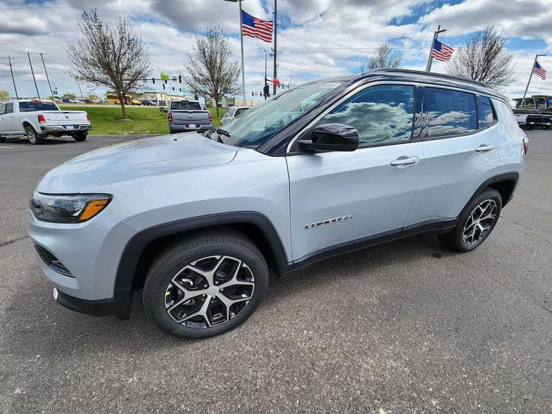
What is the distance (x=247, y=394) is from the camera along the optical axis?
62.8 inches

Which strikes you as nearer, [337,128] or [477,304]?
[337,128]

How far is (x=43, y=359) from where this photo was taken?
5.79 feet

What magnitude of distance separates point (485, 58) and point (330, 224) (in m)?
33.8

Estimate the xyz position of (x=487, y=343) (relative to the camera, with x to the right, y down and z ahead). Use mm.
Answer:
(1474, 946, 1943)

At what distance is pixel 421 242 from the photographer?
3.41m

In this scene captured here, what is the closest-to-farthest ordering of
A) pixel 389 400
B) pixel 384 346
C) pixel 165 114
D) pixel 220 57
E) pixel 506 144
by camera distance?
pixel 389 400 < pixel 384 346 < pixel 506 144 < pixel 220 57 < pixel 165 114

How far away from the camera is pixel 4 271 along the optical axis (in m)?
2.65

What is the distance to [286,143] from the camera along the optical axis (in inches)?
73.2

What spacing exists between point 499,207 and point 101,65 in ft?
96.3

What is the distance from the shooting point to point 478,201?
2.87 m

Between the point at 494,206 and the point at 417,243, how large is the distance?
881mm

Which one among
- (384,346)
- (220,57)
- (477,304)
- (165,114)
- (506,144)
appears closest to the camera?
(384,346)

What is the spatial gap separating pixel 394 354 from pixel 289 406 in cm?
79

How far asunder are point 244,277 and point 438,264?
2.13 metres

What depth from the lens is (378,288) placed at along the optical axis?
2.49 meters

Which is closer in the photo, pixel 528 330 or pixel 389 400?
pixel 389 400

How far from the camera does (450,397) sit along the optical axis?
1581 mm

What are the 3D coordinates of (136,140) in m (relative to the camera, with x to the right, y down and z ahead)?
(-1.41, -0.67, 2.81)

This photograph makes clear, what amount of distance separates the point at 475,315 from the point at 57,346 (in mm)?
3041

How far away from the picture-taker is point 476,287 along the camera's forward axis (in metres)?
2.54

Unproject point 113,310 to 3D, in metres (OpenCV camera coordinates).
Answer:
(-0.97, 0.62, 1.67)

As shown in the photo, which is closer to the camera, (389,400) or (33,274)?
(389,400)
